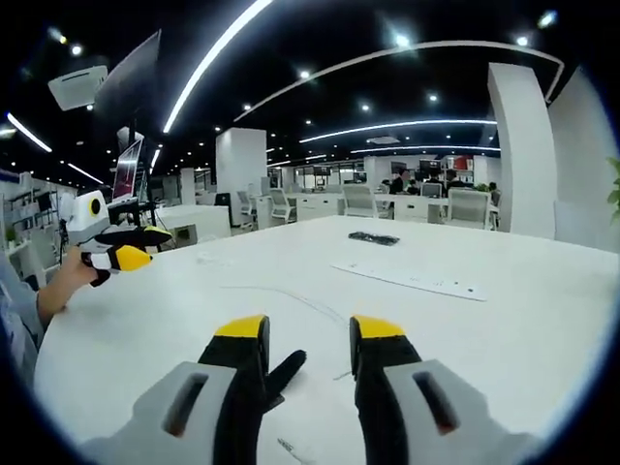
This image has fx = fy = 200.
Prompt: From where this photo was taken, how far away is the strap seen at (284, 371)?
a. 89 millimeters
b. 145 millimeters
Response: b

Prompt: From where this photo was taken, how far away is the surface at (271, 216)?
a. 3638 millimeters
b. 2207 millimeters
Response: a

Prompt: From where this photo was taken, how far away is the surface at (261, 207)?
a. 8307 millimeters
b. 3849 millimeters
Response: b

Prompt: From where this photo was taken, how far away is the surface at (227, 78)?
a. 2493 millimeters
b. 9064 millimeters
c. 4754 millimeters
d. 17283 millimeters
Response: a

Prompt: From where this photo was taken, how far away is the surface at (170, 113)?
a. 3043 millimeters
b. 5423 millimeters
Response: a

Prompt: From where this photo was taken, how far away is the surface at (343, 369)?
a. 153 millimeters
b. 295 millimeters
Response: a

